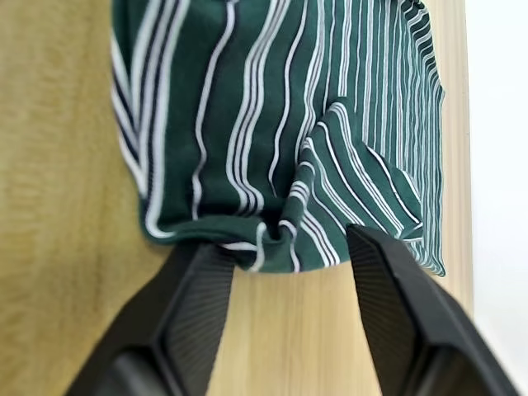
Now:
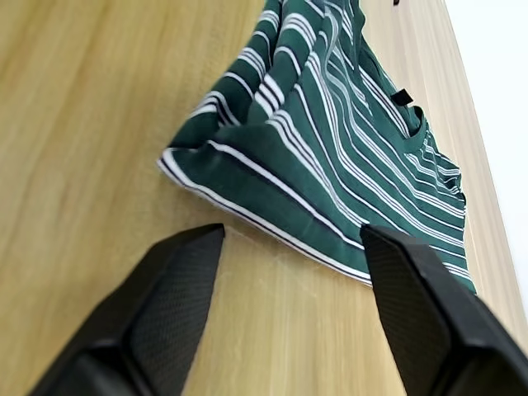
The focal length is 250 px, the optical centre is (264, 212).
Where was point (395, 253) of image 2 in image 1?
on the gripper
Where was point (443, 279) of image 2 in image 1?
on the gripper
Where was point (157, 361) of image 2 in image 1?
on the gripper
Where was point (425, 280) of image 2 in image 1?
on the gripper
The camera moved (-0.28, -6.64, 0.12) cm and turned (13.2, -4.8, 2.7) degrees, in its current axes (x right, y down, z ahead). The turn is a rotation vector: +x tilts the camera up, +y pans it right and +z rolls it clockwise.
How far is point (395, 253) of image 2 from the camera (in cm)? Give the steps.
Match in image 1: it moves with the camera, so can't triangulate
Estimated depth ≈ 7.1 cm
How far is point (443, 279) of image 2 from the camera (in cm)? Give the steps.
Match in image 1: it moves with the camera, so can't triangulate
Estimated depth ≈ 6.1 cm
